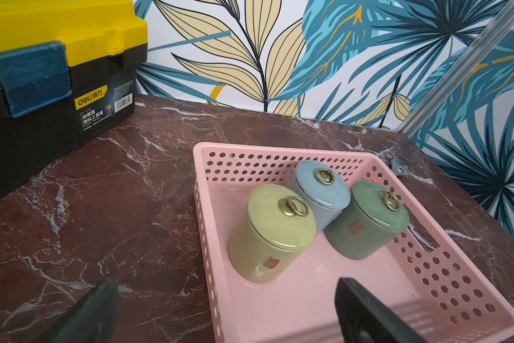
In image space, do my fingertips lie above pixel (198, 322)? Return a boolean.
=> True.
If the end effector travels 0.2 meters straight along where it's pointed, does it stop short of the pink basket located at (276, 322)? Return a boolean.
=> false
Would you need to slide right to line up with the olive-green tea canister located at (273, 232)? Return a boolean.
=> true
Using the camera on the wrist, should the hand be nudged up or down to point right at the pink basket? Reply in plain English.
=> That's a move down.
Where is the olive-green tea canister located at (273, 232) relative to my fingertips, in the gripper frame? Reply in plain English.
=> Move 0.047 meters right, 0.078 meters down and 0.112 meters forward.
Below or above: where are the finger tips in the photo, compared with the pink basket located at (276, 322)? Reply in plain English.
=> In the photo, the finger tips are above the pink basket located at (276, 322).
